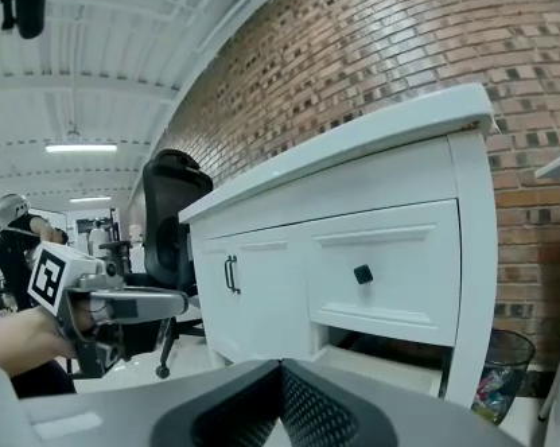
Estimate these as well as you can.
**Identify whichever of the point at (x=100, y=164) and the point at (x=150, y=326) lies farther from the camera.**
the point at (x=100, y=164)

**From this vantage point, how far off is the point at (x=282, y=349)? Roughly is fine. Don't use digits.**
four hundred eighty-eight millimetres

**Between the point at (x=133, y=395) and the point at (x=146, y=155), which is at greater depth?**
the point at (x=146, y=155)

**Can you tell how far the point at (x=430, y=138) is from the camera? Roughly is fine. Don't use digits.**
two hundred forty-six millimetres

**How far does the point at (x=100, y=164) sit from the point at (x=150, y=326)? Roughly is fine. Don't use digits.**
five thousand three hundred fifty-seven millimetres

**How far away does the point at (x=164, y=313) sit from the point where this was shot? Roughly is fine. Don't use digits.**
one hundred eighty-one millimetres

